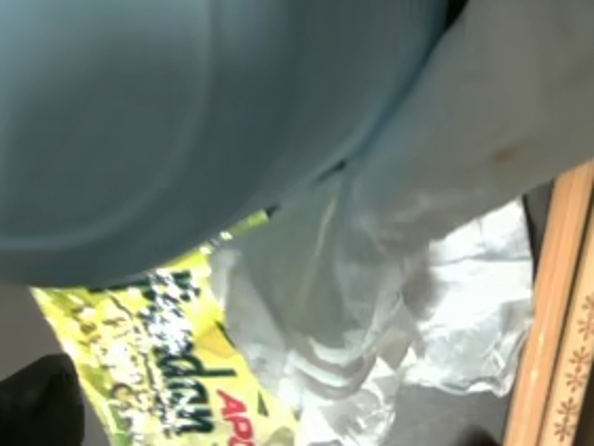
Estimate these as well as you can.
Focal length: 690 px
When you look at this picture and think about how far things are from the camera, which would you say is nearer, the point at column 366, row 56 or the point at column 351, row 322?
point at column 366, row 56
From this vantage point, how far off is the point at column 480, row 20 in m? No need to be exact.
0.10
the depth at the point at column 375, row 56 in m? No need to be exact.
0.09
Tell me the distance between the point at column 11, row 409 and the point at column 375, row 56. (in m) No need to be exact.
0.06
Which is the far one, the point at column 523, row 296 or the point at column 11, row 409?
point at column 523, row 296
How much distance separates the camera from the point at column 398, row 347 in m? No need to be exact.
0.14
